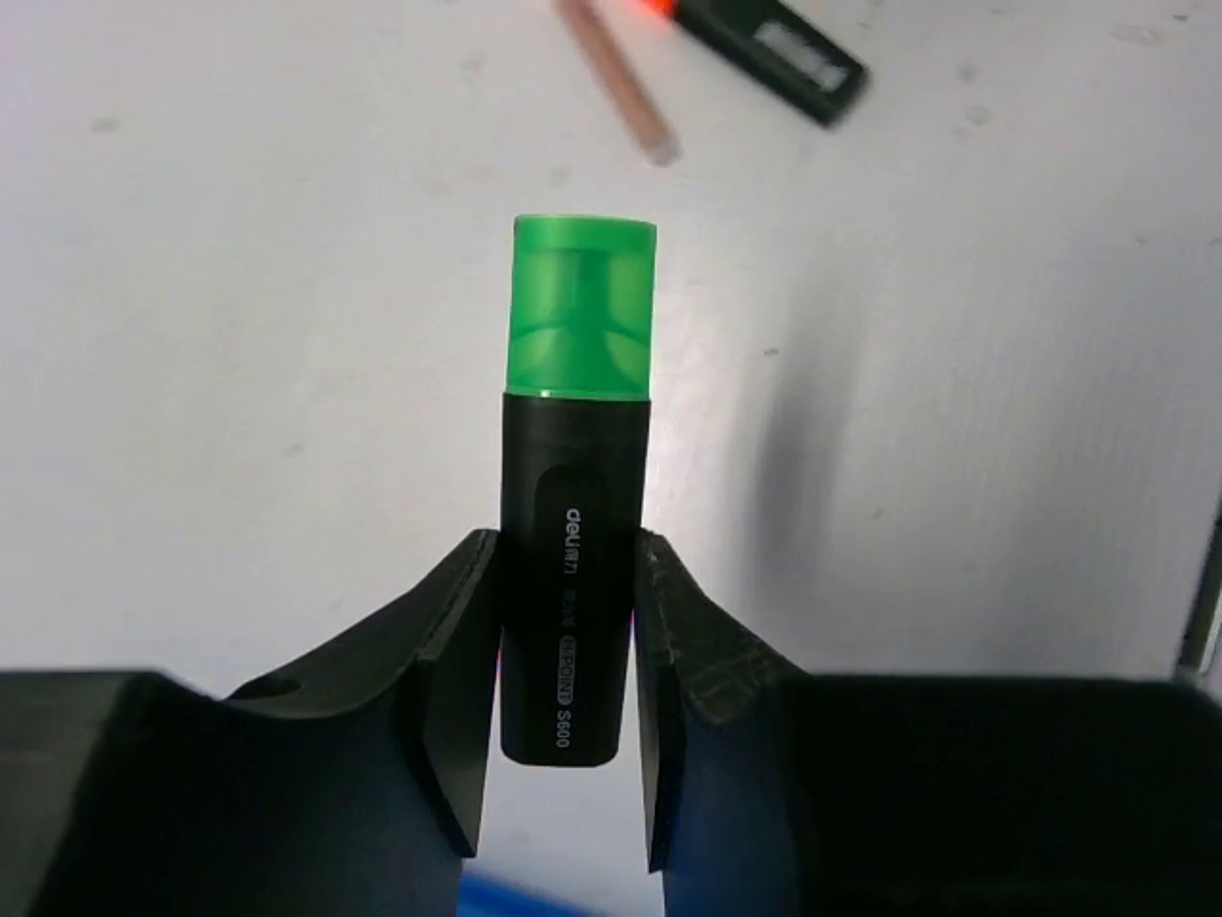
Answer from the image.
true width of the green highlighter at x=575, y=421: 2.6 cm
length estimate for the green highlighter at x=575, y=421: 10.1 cm
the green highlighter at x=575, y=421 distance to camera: 13.3 cm
